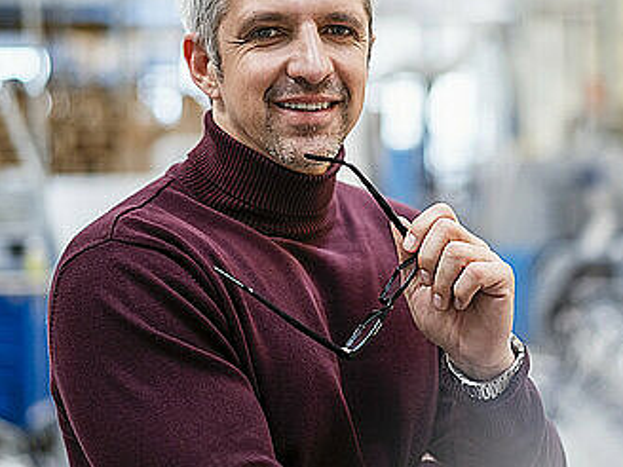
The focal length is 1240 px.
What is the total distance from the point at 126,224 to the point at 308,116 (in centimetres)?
14

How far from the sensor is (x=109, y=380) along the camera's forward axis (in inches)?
29.9

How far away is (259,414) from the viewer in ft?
2.51

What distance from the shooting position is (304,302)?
85cm

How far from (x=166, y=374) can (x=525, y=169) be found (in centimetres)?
298

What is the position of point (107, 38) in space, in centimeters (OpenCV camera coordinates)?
(-77, -74, 473)

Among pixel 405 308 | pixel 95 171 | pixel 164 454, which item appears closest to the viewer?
pixel 164 454

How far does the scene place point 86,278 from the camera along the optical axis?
774 millimetres

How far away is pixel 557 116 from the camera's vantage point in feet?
11.3

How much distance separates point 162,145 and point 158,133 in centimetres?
37

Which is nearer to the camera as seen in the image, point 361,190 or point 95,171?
point 361,190

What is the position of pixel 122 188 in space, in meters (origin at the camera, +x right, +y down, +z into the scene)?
(-0.46, -0.11, 3.03)

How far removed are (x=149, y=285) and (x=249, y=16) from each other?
0.19 metres

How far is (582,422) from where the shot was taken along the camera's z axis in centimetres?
360

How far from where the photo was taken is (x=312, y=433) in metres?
0.83

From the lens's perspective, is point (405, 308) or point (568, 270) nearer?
point (405, 308)

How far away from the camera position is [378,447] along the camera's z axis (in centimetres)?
88

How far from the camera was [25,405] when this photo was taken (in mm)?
3755

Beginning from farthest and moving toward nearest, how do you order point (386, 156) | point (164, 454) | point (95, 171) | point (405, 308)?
point (95, 171) > point (386, 156) > point (405, 308) > point (164, 454)

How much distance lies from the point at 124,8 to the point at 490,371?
271cm

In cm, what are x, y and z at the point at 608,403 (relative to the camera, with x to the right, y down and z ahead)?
(87, 50, 361)

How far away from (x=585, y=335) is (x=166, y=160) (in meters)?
1.47
